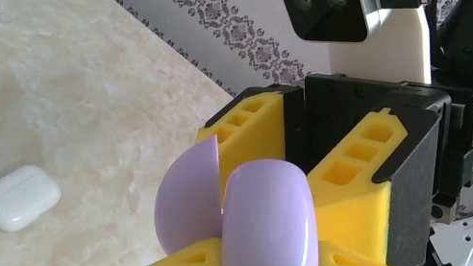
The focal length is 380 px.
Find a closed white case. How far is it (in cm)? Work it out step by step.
Position in the image: (17, 196)
Edges: (2, 176), (34, 220)
Size in the image = sqrt((34 - 2)^2 + (220 - 176)^2) = 54 px
Real size: about 4.5 cm
Depth = focal length * real size / size in the image = 380 * 4.5 / 54 = 31.7 cm
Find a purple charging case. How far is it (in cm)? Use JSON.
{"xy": [267, 228], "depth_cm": 7.2}
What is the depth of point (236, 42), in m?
0.695
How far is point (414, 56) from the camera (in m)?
0.168
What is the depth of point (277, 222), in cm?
7.3
